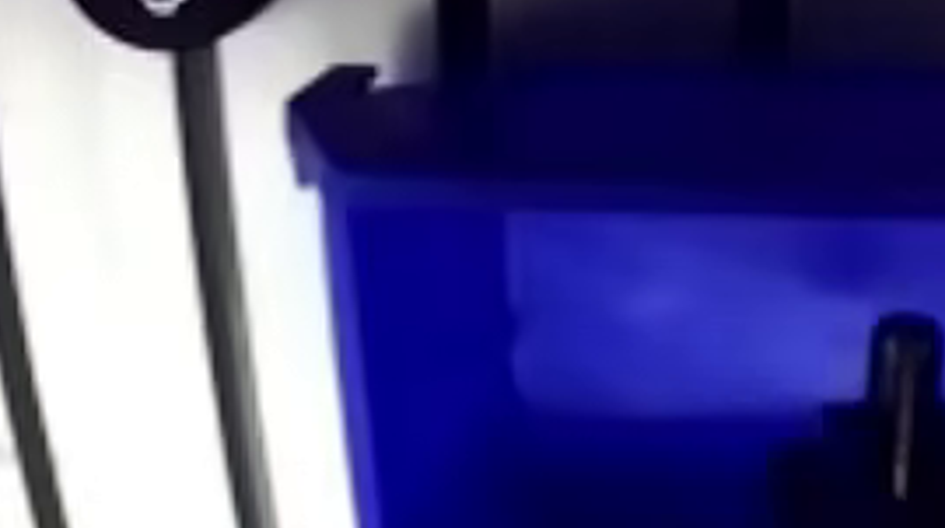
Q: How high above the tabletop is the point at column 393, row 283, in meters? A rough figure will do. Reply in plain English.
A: The point at column 393, row 283 is 0.03 m above the tabletop.
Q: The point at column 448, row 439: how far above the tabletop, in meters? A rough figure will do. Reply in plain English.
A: The point at column 448, row 439 is 0.02 m above the tabletop.
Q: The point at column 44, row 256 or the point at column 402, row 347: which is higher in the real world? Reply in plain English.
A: The one that's higher is the point at column 402, row 347.
